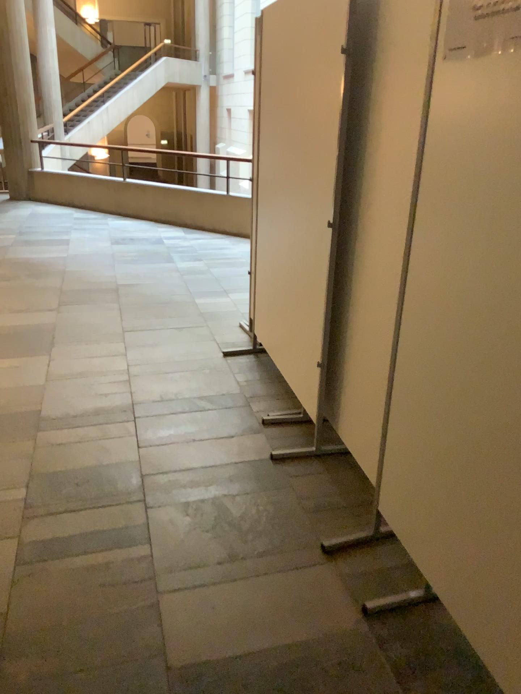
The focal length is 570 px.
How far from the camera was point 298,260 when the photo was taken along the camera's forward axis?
263 centimetres

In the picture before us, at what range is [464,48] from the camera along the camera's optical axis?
139 cm

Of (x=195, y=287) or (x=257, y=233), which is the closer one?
(x=257, y=233)

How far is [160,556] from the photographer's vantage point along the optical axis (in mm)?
2008

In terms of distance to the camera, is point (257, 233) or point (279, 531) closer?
point (279, 531)

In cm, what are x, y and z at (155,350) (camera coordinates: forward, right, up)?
(369, -69, -3)

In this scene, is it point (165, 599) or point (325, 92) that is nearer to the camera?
point (165, 599)

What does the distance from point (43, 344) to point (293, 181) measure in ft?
6.69

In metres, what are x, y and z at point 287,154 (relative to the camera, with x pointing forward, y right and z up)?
(2.79, 0.13, 0.93)

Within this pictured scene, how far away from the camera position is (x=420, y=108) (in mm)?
1614

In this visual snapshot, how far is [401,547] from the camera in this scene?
6.72 ft

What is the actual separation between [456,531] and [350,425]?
851 mm

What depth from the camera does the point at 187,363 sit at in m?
3.52

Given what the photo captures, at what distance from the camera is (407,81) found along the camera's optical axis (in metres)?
1.72

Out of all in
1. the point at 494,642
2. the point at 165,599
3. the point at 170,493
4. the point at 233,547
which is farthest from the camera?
the point at 170,493

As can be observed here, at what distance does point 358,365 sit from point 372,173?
2.38 ft

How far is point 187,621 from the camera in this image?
69.1 inches

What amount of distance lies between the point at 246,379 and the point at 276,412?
1.40 feet

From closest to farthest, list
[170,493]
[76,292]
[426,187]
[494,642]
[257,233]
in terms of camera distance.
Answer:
[494,642], [426,187], [170,493], [257,233], [76,292]

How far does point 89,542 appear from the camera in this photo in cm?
206

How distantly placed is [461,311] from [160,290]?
12.2 feet

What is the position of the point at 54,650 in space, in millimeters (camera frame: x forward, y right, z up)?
(1648, -595, -878)

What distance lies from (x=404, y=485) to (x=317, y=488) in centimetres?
62
